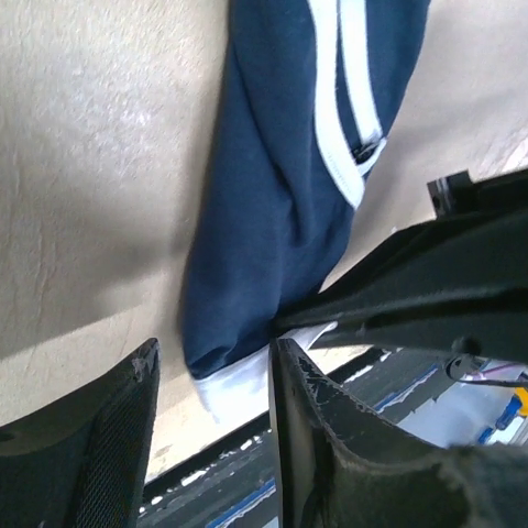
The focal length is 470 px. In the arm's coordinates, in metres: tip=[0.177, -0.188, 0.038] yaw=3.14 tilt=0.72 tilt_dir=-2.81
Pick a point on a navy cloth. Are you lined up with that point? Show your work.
Navy cloth: pixel (275, 217)
Where the gripper would land if lowered vertically: (166, 295)
Gap right in the image ≈ 0.037 m
Gap up in the image ≈ 0.026 m
Image right, in the arm's axes = (cos(yaw), sin(yaw)) = (cos(3.14), sin(3.14)) = (-1.000, 0.002)
Image up, in the arm's axes = (-sin(yaw), cos(yaw)) = (-0.002, -1.000)
Move = gap right × image right + gap up × image up = 0.037 × (-1.000, 0.002) + 0.026 × (-0.002, -1.000) = (-0.037, -0.026) m
Target = tip + move = (0.177, -0.188) + (-0.037, -0.026) = (0.140, -0.214) m
Distance to move = √((-0.037)² + (-0.026)²) = 0.045 m
Lined up (within 0.02 m)? 0.045 ≥ 0.02, so no
